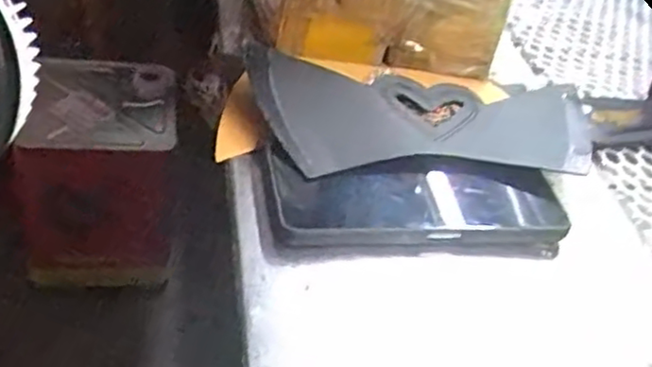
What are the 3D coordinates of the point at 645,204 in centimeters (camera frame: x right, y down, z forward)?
(22.0, 1.5, 47.6)

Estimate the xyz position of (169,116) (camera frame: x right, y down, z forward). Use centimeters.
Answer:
(-25.3, -10.8, 111.9)

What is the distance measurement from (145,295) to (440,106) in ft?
3.122

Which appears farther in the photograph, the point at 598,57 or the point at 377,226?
the point at 598,57

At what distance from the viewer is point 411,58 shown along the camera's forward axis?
0.490 meters

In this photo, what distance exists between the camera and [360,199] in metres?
0.371

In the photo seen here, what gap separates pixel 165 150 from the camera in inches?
43.72

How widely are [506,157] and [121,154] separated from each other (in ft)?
2.734

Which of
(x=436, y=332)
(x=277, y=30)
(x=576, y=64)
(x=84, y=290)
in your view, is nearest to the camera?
(x=436, y=332)

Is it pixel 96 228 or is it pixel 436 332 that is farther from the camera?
pixel 96 228

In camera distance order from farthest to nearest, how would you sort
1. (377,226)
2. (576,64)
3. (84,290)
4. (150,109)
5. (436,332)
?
(84,290)
(150,109)
(576,64)
(436,332)
(377,226)

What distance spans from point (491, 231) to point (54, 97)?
0.947 m

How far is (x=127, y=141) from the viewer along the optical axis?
3.640 feet

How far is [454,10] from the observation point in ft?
1.509

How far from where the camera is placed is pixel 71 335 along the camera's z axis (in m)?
1.251

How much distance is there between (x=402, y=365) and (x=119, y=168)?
82.3cm

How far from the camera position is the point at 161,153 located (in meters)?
1.114

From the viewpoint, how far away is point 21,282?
1.213 metres

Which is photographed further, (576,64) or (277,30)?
(576,64)

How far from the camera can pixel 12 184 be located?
3.641ft

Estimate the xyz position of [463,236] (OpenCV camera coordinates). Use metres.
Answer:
(0.072, 0.028, 0.365)

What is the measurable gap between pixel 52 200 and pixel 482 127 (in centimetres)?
89.9

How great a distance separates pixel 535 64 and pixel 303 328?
1.123 ft
